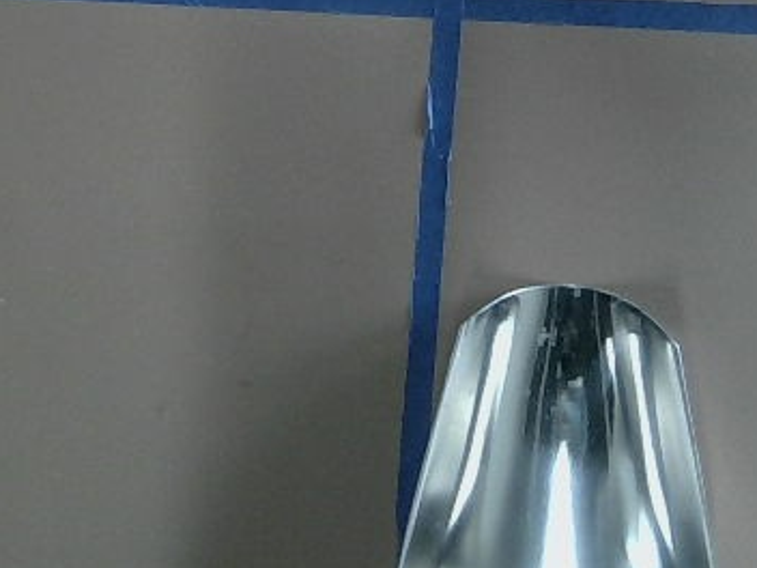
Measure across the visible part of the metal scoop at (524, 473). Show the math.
True size ≈ 8.9 cm
Endpoints: (420, 473), (702, 473)
Size in the image = 702 − 420 = 282 px
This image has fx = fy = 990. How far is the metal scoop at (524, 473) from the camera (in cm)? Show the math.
Depth = focal length × true size / size in the image = 990 × 8.9 / 282 = 31.2 cm
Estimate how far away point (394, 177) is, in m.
0.348
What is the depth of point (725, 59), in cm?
33.4
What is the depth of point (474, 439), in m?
0.320
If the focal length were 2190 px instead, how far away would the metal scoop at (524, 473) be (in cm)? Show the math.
Depth = focal length × true size / size in the image = 2190 × 8.9 / 282 = 69.1 cm
